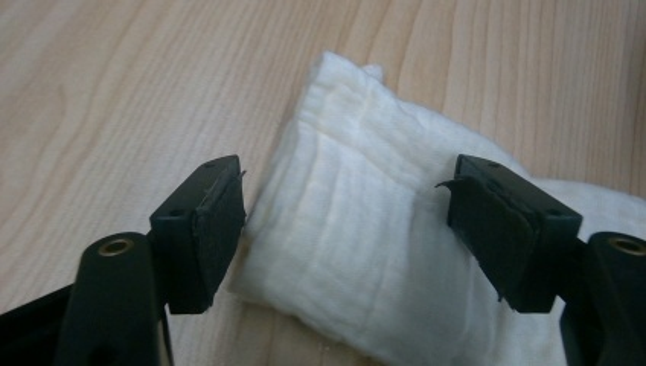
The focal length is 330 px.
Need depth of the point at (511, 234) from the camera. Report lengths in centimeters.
~7.2 cm.
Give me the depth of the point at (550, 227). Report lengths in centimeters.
~6.4 cm.
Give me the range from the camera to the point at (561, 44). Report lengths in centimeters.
~14.3 cm.
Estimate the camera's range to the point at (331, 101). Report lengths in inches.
~4.9 in.
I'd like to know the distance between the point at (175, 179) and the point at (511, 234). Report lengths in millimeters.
~102 mm.
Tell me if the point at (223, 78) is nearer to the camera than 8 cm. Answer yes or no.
No.
